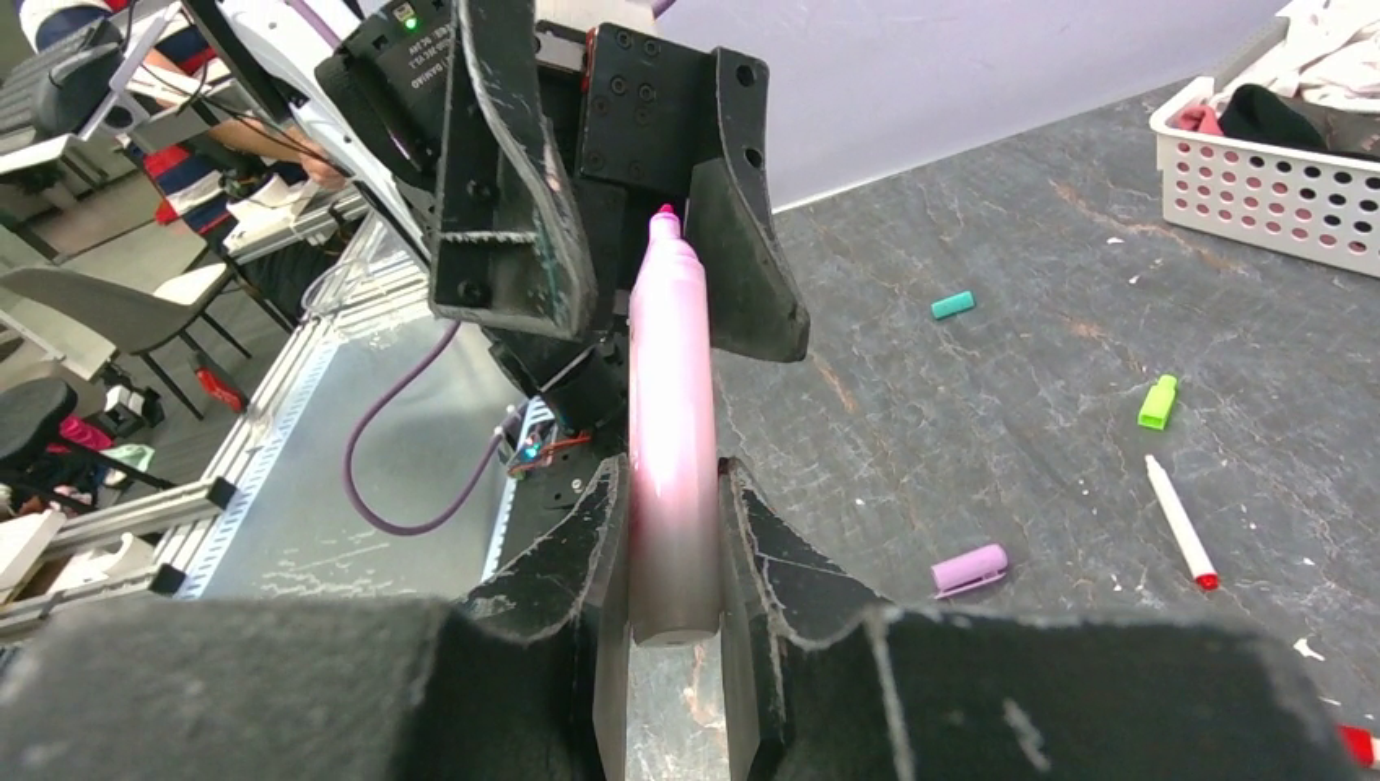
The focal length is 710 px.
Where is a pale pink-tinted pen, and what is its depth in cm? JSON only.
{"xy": [672, 589], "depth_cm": 12.0}
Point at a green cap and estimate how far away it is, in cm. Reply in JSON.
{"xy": [1157, 405], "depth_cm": 41.5}
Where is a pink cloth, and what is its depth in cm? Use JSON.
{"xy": [1195, 121], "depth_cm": 47.0}
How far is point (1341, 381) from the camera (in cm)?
39.3
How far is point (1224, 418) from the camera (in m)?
0.405
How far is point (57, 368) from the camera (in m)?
3.446
